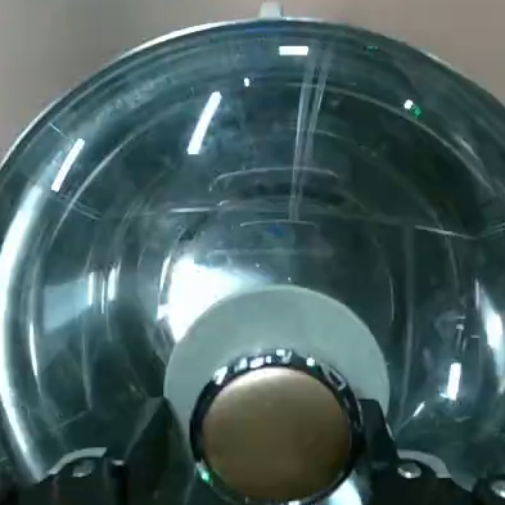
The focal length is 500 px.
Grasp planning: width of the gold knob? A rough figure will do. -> 4 centimetres.
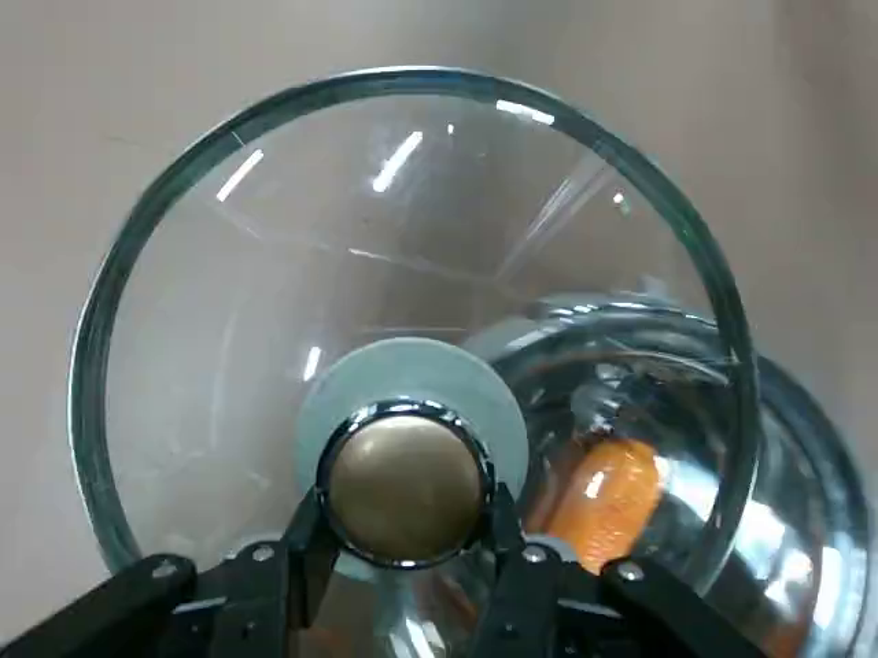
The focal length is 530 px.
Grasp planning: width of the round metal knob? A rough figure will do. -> 4 centimetres.
